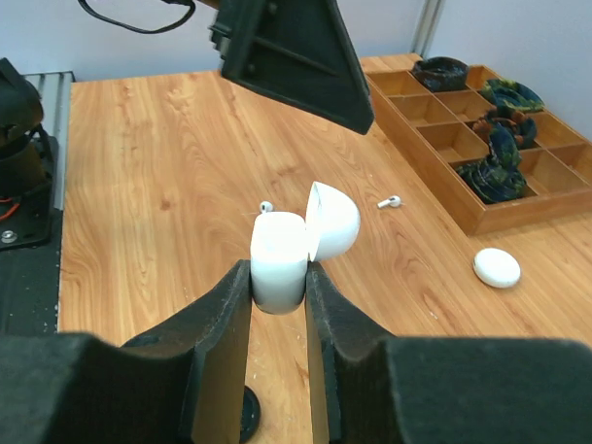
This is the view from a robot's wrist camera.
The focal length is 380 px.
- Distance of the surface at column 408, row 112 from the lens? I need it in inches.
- 24.5 inches
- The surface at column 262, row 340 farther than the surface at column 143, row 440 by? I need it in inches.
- 12.0 inches
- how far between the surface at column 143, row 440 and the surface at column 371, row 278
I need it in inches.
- 14.9 inches
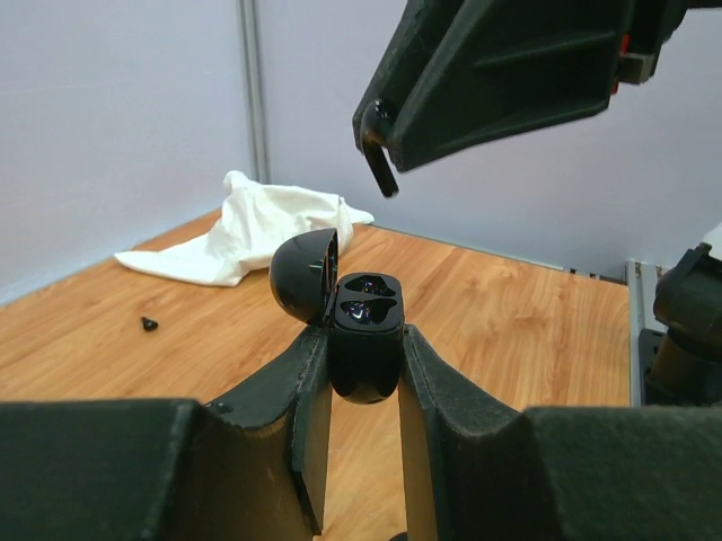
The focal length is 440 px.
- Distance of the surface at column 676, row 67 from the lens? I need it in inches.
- 22.7 inches
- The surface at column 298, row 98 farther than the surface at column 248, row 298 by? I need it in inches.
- 10.6 inches
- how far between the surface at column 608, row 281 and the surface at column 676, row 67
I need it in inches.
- 12.2 inches
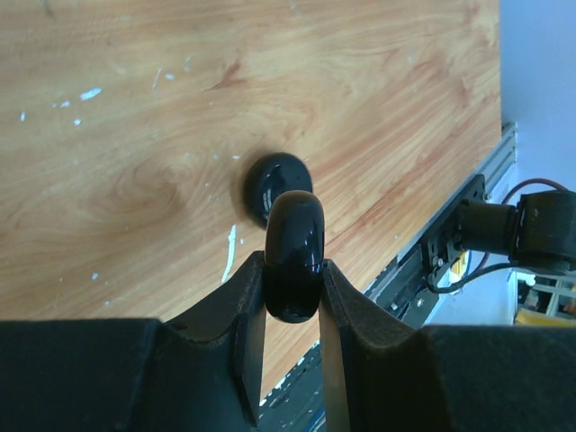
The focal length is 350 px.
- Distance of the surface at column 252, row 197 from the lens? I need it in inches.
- 7.8 inches
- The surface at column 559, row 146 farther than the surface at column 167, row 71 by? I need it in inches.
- 17.6 inches
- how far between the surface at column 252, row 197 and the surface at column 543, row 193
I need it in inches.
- 13.6 inches
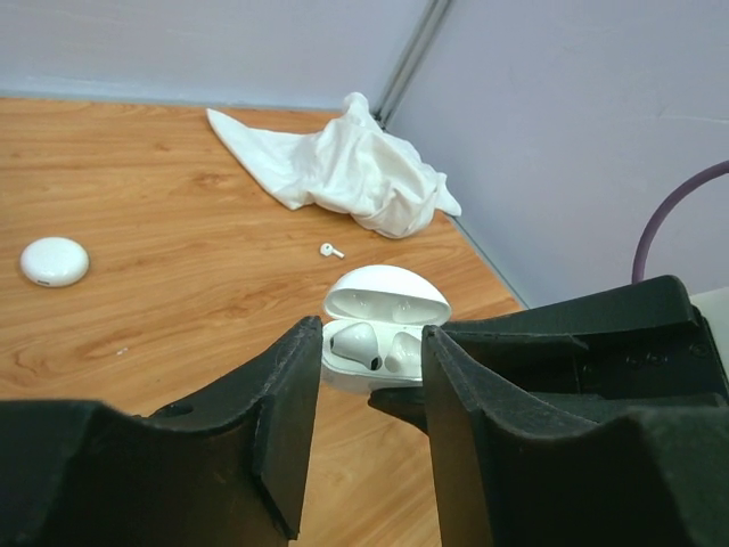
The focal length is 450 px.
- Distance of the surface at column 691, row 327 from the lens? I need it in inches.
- 6.5 inches
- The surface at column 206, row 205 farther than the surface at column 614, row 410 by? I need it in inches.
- 14.5 inches
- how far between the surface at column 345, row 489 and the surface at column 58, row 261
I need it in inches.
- 12.6 inches
